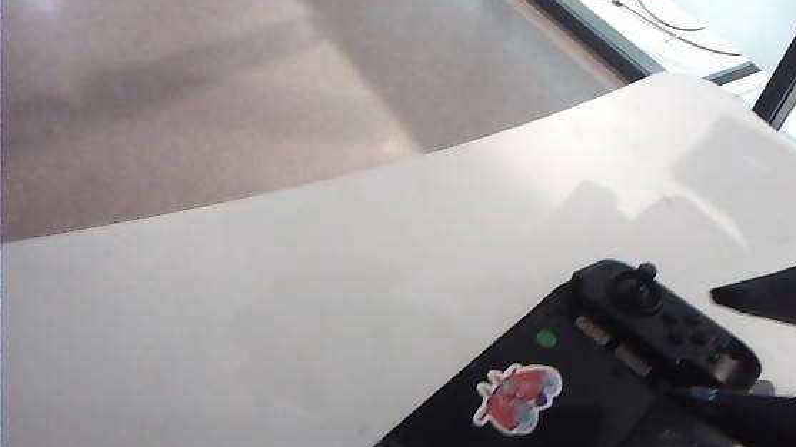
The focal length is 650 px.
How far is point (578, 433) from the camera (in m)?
0.303
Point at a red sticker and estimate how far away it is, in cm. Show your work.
Location: (519, 393)
Edges: (482, 399), (552, 399)
Size in pixels = 552 - 482 = 70 px
Real size ≈ 3.4 cm
Depth = focal length * real size / size in pixels = 650 * 3.4 / 70 = 31.6 cm
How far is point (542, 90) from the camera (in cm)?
178.7
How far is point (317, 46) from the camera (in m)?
1.740
